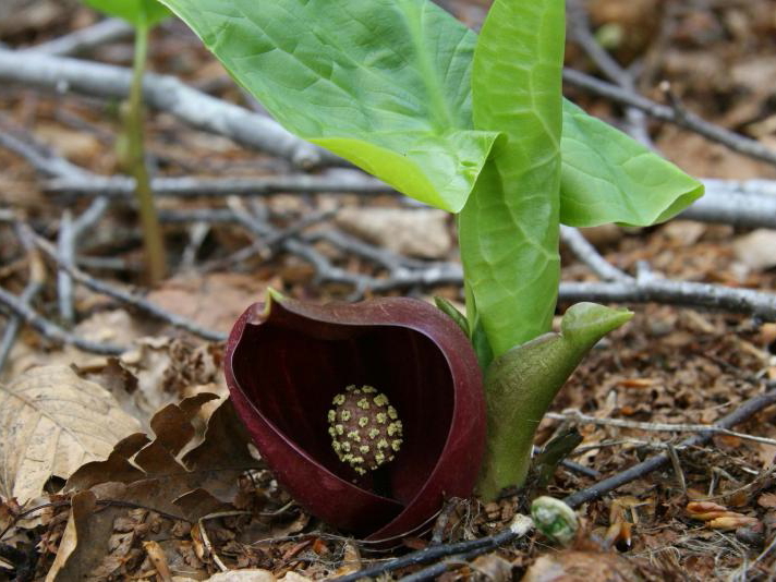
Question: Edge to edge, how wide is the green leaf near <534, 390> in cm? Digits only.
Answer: 1.3

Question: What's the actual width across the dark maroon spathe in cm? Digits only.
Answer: 5.2

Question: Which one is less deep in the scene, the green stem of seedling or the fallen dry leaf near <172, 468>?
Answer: fallen dry leaf

